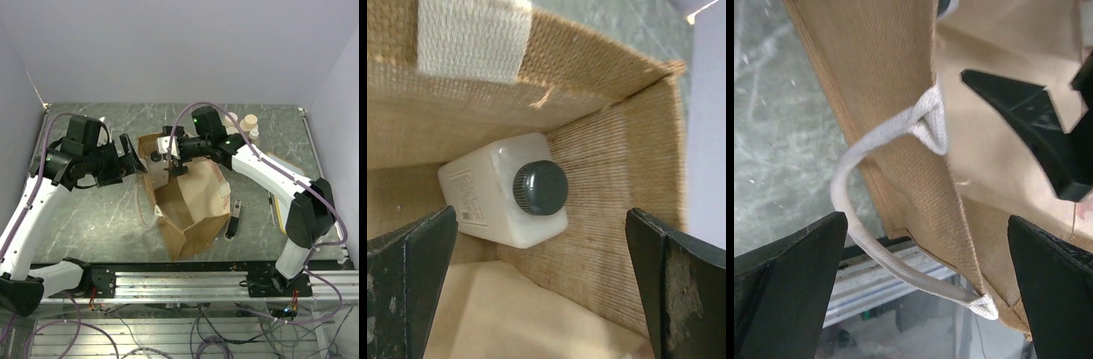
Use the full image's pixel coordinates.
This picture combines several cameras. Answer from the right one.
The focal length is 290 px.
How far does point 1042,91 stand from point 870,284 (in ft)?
1.24

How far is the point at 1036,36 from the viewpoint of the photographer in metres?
0.26

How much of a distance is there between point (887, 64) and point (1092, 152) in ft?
0.48

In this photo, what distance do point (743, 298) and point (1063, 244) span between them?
102mm

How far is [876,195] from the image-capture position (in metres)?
0.42

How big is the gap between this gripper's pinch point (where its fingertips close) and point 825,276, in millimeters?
58

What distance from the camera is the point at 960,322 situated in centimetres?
119.3

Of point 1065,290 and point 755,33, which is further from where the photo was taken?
point 755,33

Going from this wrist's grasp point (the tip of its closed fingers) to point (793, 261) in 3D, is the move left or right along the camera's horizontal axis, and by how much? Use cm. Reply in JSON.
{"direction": "left", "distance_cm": 4.3}

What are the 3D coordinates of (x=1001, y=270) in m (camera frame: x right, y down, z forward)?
(0.097, 0.101, 0.318)

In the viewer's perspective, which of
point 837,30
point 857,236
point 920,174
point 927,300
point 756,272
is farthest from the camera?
point 927,300

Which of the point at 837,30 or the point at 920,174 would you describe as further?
the point at 837,30

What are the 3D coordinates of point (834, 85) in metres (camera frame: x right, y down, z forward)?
(-0.092, -0.109, 0.346)

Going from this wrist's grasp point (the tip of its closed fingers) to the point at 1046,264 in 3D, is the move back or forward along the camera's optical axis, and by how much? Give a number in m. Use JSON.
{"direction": "back", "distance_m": 0.042}

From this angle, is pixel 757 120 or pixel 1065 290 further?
pixel 757 120

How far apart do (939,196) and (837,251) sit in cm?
8.7

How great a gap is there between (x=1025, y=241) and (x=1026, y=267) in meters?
0.01

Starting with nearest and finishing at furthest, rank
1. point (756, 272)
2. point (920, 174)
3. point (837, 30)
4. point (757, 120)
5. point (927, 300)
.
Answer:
1. point (756, 272)
2. point (920, 174)
3. point (837, 30)
4. point (757, 120)
5. point (927, 300)

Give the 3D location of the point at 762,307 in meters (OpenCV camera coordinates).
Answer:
(-0.033, 0.028, 0.065)

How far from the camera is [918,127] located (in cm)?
14.7

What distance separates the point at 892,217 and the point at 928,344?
97.2 centimetres

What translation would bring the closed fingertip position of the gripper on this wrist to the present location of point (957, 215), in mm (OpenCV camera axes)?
(19, 3, 35)

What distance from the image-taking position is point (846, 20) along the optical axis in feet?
0.71

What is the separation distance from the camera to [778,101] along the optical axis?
333 mm

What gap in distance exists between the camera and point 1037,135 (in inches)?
8.05

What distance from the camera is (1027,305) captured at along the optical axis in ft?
0.40

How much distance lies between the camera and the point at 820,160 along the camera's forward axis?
0.38 meters
